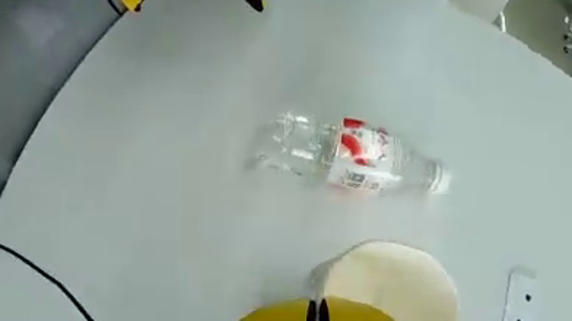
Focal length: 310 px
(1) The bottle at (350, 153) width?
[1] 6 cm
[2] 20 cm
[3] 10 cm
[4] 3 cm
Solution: [1] 6 cm
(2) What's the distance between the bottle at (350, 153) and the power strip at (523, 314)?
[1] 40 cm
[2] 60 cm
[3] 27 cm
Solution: [3] 27 cm
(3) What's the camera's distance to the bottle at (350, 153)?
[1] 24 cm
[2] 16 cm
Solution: [1] 24 cm
